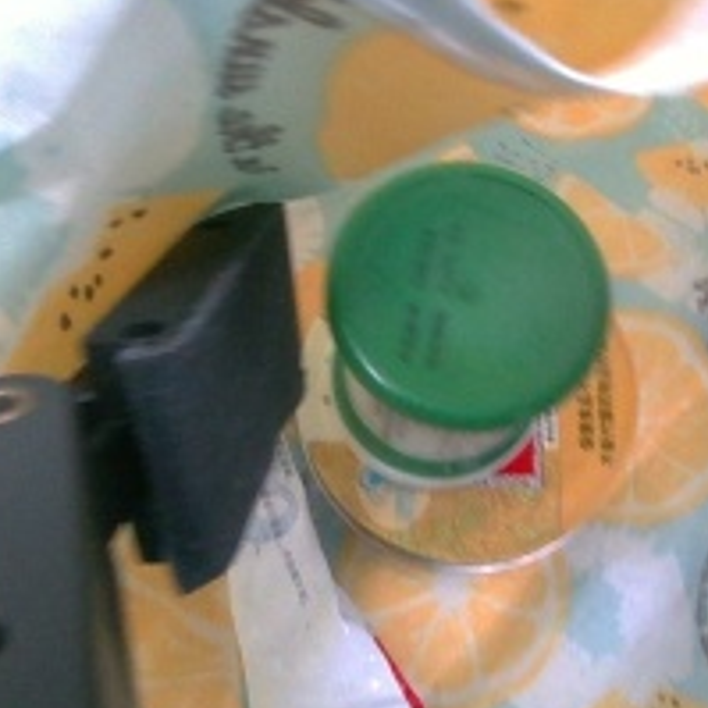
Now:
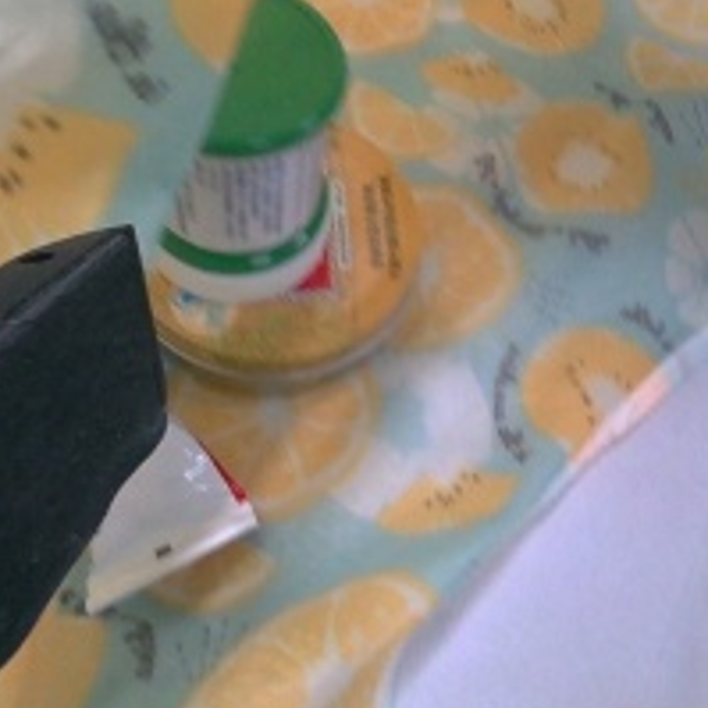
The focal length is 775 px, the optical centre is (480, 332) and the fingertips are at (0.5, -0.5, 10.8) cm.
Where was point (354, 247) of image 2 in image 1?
[561, 420]
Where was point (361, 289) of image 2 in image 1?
[567, 476]
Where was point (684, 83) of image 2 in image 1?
out of view
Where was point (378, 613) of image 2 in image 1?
out of view
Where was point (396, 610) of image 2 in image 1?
out of view
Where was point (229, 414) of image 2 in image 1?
[403, 584]
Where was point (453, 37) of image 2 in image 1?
[677, 120]
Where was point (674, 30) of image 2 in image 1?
out of view
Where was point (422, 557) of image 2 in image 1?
out of view
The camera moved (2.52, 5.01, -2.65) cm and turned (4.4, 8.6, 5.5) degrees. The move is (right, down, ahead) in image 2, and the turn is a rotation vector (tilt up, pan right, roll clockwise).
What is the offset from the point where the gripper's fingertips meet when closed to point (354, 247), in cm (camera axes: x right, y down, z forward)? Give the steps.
In image 1: (561, 420)
Lens distortion: small
Without the rotation = (561, 420) rotated by (-4.4, -8.6, -5.5) degrees = (456, 478)
Parallax in y = 478 - 247 = 231 px
Pixels from centre = 478 - 332 = 146 px
Depth = (focal length * move down - pixels from centre * move ahead) / parallax = (775 * 5.01 - 146 * (-2.65)) / 231 = (3882.75 - (-386.9)) / 231 = 4269.65 / 231 = 18.5 cm
Right of the camera = (x - centre x) * depth / focal length = (354 - 480) * 18.5 / 775 = -3.0 cm
Down from the camera = (y - centre y) * depth / focal length = (247 - 332) * 18.5 / 775 = -2.0 cm
From the fingertips = (right, down, depth) - fingertips = (-3.0, -2.0, 18.5) - (0.5, -0.5, 10.8) = (-3.5, -1.5, 7.7) cm
Between the fingers? no
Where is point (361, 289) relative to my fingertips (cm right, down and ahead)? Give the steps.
In image 1: (567, 476)
Lens distortion: small
Without the rotation = (567, 476) rotated by (-4.4, -8.6, -5.5) degrees = (467, 534)
Parallax in y = 534 - 289 = 245 px
Pixels from centre = 534 - 332 = 202 px
Depth = (focal length * move down - pixels from centre * move ahead) / parallax = (775 * 5.01 - 202 * (-2.65)) / 245 = (3882.75 - (-535.3)) / 245 = 4418.05 / 245 = 18.0 cm
Right of the camera = (x - centre x) * depth / focal length = (361 - 480) * 18.0 / 775 = -2.8 cm
Down from the camera = (y - centre y) * depth / focal length = (289 - 332) * 18.0 / 775 = -1.0 cm
From the fingertips = (right, down, depth) - fingertips = (-2.8, -1.0, 18.0) - (0.5, -0.5, 10.8) = (-3.3, -0.5, 7.2) cm
Between the fingers? no
